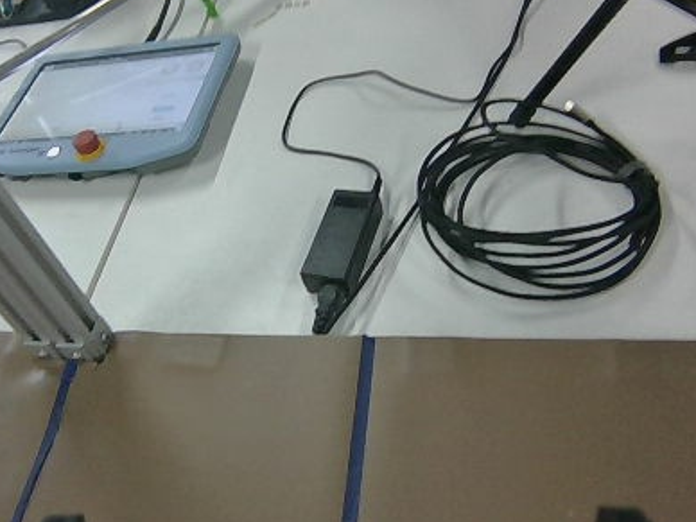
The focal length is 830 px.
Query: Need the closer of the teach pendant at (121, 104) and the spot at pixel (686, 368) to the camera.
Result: spot at pixel (686, 368)
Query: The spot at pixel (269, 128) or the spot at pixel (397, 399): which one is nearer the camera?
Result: spot at pixel (397, 399)
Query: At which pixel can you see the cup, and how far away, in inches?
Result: Cup not found
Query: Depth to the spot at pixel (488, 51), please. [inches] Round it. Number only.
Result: 36
